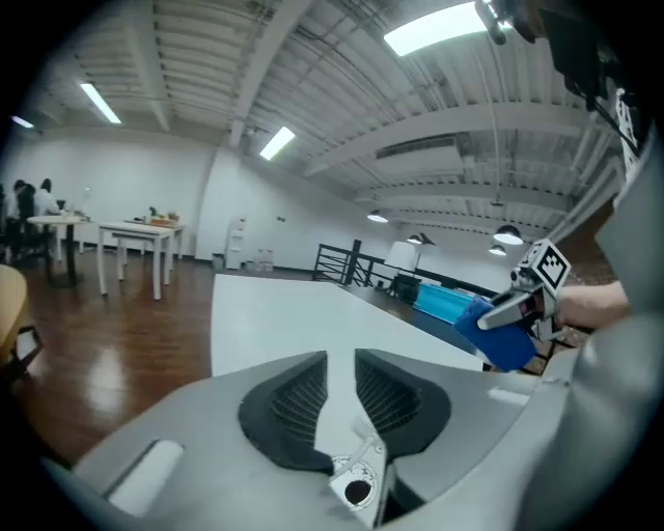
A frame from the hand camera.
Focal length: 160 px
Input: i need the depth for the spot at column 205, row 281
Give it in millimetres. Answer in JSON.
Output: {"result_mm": 2040}
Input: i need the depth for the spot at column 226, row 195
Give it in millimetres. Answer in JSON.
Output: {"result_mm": 2690}
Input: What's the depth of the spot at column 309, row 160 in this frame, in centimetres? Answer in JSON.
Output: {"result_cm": 330.6}
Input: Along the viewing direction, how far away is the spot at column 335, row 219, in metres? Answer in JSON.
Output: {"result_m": 4.591}
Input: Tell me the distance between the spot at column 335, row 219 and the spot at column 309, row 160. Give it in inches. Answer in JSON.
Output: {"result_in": 71.8}
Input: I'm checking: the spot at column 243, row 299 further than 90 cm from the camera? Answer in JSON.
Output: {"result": false}
